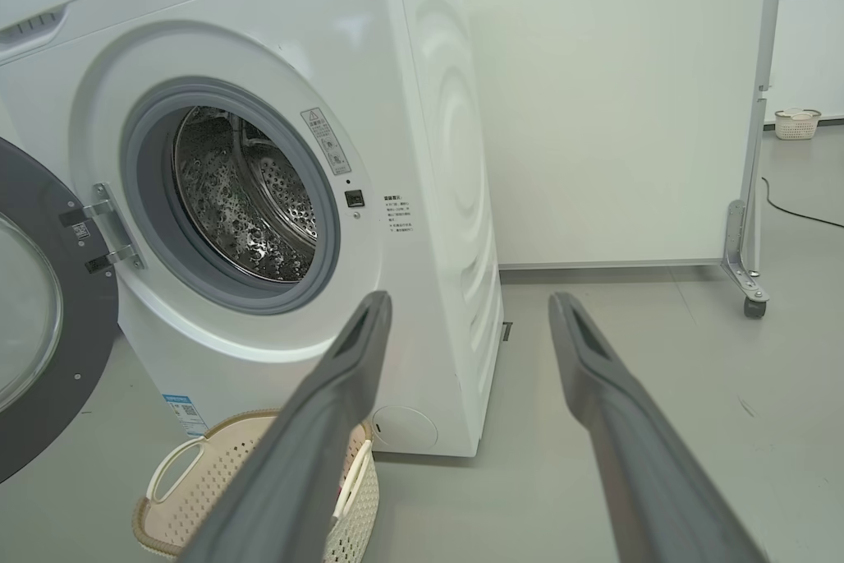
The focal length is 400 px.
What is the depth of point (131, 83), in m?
0.526
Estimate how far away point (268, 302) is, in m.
0.647
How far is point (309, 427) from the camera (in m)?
0.071
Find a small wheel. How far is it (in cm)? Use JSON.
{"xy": [754, 309], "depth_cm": 94.1}
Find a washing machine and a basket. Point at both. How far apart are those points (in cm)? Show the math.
Washing machine: at (240, 182), depth ≈ 67.9 cm
Basket: at (795, 120), depth ≈ 229.1 cm
Difference across the image ≈ 257.3 cm
Depth difference = 229.1 - 67.9 = 161.2 cm
Straight-line distance = √(difference across the image² + depth difference²) = √(257.3² + 161.2²) = 303.6 cm
